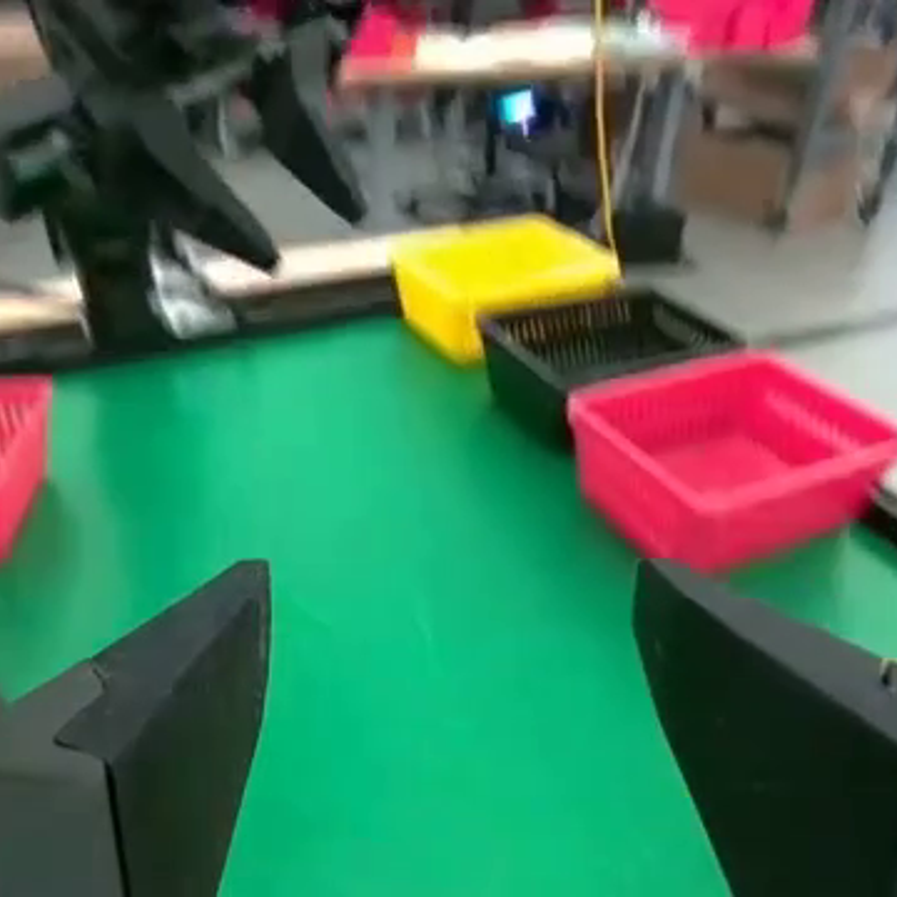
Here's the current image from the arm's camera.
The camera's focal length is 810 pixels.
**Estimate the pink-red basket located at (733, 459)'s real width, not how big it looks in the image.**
16.3 centimeters.

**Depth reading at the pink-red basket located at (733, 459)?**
49.4 centimeters.

